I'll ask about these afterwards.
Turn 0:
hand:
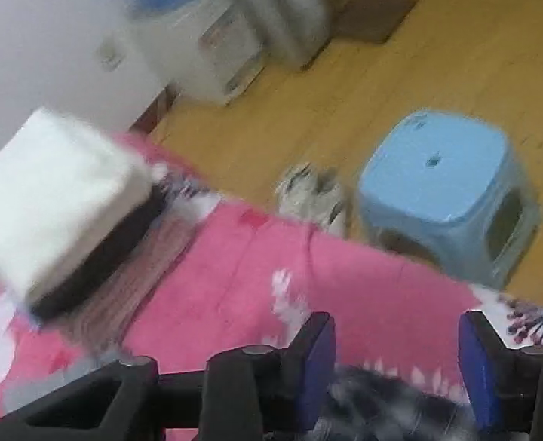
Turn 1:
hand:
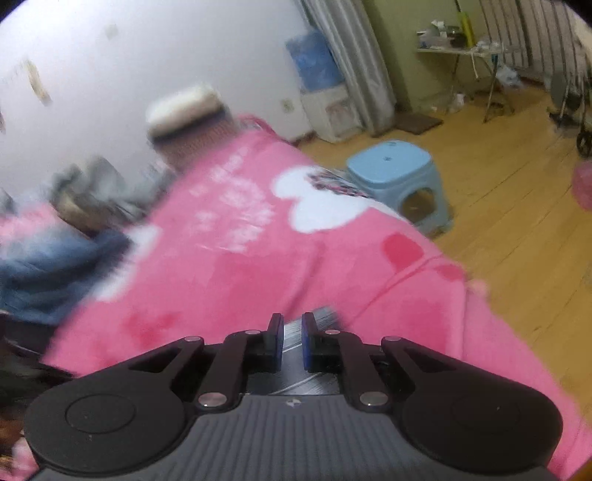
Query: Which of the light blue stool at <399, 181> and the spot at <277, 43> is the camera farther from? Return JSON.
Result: {"result": "spot at <277, 43>"}
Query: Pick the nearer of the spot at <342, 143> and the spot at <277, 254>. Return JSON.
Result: {"result": "spot at <277, 254>"}
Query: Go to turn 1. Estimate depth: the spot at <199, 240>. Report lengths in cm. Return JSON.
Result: {"result_cm": 40.0}
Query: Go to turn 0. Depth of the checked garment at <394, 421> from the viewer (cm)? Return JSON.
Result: {"result_cm": 50.1}
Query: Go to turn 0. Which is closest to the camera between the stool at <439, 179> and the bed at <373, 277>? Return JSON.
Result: {"result": "bed"}
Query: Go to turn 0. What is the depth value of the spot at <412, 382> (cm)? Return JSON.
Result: {"result_cm": 51.6}
